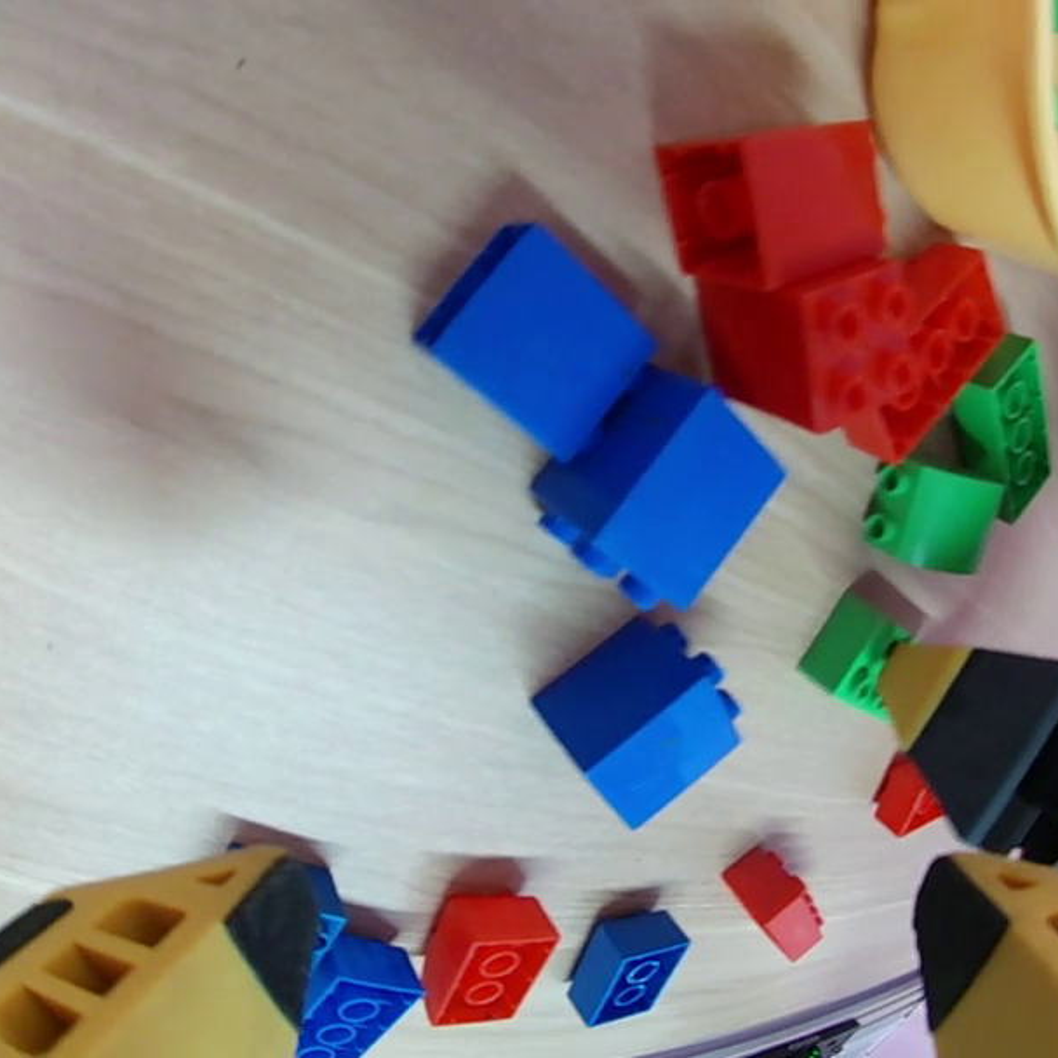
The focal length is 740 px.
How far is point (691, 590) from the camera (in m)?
0.157
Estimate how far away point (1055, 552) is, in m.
0.323
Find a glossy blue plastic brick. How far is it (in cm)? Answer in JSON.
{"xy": [630, 961], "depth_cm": 23.7}
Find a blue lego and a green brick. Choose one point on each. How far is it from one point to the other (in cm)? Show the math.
Blue lego: at (528, 328), depth: about 13.2 cm
Green brick: at (1003, 413), depth: about 21.4 cm
Offset across the image: about 14.6 cm
Depth offset = 21.4 - 13.2 = 8.2 cm
Distance = sqrt(offset across the image^2 + depth offset^2) = sqrt(14.6^2 + 8.2^2) = 16.7 cm
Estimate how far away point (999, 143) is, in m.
0.129
